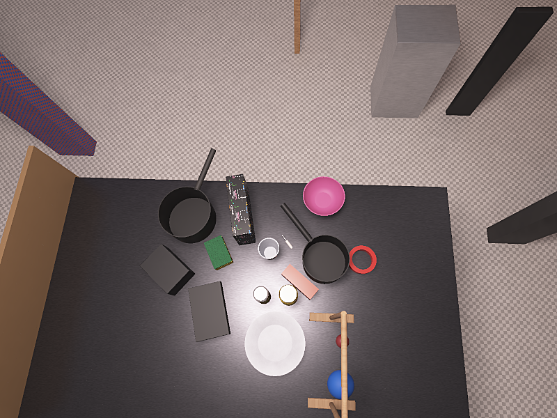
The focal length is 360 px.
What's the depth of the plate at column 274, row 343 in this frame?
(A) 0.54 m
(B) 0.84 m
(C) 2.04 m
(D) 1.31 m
(D)
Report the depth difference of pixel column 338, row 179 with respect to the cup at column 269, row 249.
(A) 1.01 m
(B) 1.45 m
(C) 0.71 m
(A)
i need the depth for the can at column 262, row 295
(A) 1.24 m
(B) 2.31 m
(A)
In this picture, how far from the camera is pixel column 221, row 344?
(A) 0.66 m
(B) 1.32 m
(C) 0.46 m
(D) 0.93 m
(B)
